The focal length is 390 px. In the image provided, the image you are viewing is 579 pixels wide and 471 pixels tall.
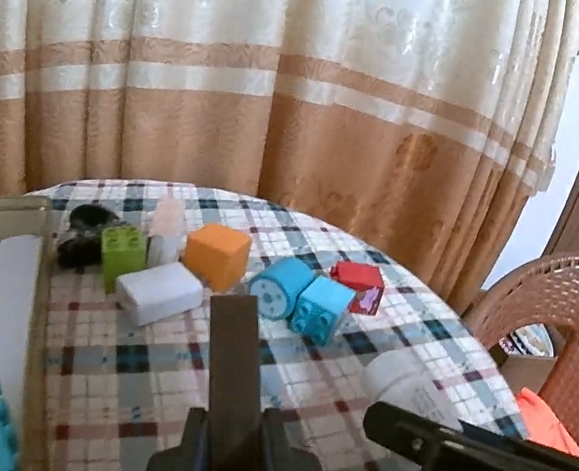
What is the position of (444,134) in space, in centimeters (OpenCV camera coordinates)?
(29.3, -20.1, 67.3)

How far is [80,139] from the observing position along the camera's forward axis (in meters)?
0.438

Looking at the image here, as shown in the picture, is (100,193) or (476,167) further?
(476,167)

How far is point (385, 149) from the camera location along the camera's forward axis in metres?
0.645

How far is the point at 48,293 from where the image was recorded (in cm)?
23.0

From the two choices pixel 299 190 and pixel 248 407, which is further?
pixel 299 190

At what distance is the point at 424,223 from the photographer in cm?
72.6

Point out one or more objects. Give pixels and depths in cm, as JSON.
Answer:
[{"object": "dark brown flat bar", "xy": [233, 397], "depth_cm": 10.5}, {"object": "red cube", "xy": [361, 284], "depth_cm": 30.2}, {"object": "pale small bottle", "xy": [166, 227], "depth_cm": 28.8}, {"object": "green brick", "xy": [122, 249], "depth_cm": 25.6}, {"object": "white box", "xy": [160, 292], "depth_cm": 24.7}, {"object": "orange cube", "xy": [216, 256], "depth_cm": 28.4}]

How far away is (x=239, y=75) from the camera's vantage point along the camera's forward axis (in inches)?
17.48

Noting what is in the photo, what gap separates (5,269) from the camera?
24.1 cm

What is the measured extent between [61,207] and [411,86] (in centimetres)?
55.3

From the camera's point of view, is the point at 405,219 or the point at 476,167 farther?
the point at 405,219

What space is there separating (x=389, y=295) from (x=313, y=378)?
0.445 feet

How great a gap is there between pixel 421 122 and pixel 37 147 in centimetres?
64.4

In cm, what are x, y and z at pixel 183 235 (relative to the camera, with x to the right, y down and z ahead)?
(-8.2, -0.1, 29.3)

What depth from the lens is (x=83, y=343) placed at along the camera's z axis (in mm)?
214

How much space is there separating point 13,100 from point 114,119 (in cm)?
13.8

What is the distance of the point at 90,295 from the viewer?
0.255m
